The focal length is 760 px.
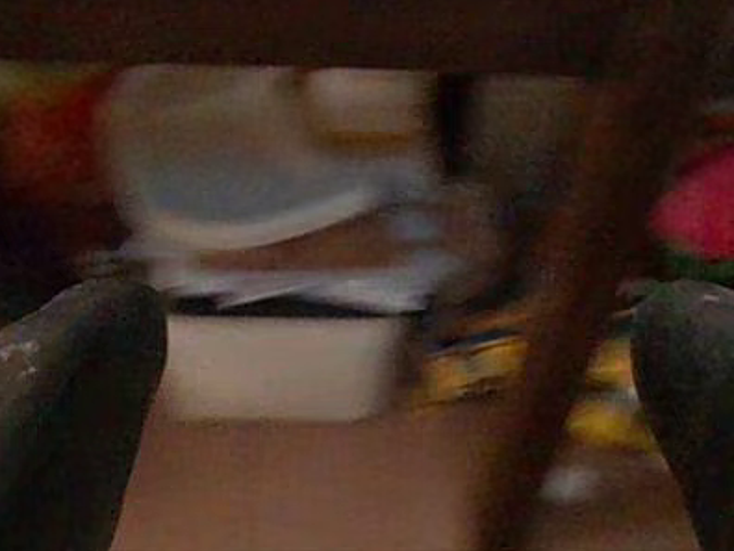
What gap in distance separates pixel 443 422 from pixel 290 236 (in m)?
0.33

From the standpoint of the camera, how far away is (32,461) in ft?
0.21

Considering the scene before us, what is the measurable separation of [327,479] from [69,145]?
515mm

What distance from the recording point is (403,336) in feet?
3.20

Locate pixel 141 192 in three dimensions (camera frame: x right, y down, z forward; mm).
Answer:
(-262, -97, 876)

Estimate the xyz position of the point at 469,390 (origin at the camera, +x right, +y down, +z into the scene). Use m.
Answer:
(0.135, 0.152, 1.000)

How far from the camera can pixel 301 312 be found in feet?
2.97

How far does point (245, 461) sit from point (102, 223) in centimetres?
36.3

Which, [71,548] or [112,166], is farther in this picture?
[112,166]

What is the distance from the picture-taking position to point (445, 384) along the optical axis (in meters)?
1.00

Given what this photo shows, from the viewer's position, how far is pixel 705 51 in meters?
0.47

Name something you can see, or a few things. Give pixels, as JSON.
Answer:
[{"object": "dark table leg", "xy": [569, 282]}]

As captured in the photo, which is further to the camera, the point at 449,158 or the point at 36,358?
the point at 449,158

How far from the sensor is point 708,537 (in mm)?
82

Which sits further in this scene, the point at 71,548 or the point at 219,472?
the point at 219,472

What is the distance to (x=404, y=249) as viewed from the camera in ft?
3.02

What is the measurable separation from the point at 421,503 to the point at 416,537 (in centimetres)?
4.4

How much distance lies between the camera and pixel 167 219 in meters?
0.87
